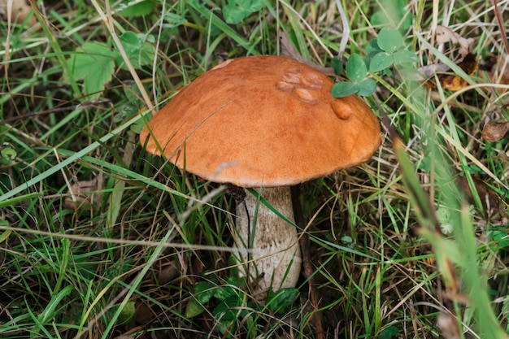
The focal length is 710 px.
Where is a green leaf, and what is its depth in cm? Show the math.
Pixel: (93, 67)
Endpoints: (93, 42), (93, 97)
Apparent span = 97 - 42 = 55 px
True span ≈ 3.5 cm
Depth = focal length × true span / apparent span = 710 × 3.5 / 55 = 45.2 cm
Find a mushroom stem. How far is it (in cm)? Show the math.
Pixel: (268, 241)
Endpoints: (263, 188), (273, 289)
Apparent span = √((273 - 263)² + (289 - 188)²) = 101 px
True span ≈ 5.5 cm
Depth = focal length × true span / apparent span = 710 × 5.5 / 101 = 38.7 cm
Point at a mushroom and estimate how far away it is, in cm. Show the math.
Pixel: (263, 148)
Endpoints: (241, 58), (296, 283)
Apparent span = √((296 - 241)² + (283 - 58)²) = 232 px
True span ≈ 10.8 cm
Depth = focal length × true span / apparent span = 710 × 10.8 / 232 = 33.1 cm
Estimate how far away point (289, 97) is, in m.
0.329
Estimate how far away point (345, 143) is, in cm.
32.9
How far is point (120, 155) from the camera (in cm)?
42.7
